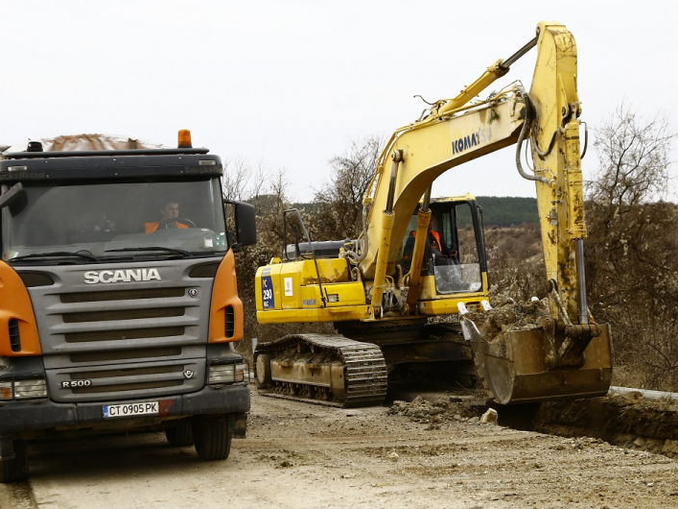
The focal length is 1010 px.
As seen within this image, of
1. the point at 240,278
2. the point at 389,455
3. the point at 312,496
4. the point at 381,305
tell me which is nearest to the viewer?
the point at 312,496

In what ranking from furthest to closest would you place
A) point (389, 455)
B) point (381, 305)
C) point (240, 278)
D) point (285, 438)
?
1. point (240, 278)
2. point (381, 305)
3. point (285, 438)
4. point (389, 455)

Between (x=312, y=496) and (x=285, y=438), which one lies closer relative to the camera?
(x=312, y=496)

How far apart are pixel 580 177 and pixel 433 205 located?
5450mm

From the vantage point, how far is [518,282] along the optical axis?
20780mm

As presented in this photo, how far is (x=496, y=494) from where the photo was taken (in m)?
7.75

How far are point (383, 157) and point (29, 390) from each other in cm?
714

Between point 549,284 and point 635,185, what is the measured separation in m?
11.5

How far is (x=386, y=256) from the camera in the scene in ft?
48.7

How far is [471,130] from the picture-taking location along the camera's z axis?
476 inches

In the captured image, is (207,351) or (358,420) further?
(358,420)

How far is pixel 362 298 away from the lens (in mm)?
15509

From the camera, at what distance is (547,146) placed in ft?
34.3

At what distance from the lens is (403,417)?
43.2 feet

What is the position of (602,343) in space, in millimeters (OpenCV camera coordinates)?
(2729, 918, 10358)

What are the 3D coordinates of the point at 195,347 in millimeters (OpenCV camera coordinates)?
(-1291, 831, 9029)

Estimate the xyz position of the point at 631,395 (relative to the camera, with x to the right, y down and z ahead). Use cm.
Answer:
(357, 172, 1221)

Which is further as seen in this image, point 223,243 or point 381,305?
point 381,305

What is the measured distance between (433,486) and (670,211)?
14.2 m

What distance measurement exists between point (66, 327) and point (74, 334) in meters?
0.09

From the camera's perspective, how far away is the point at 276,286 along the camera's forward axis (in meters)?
16.9

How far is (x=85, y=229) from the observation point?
893 cm

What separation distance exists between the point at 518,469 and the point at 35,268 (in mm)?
4524
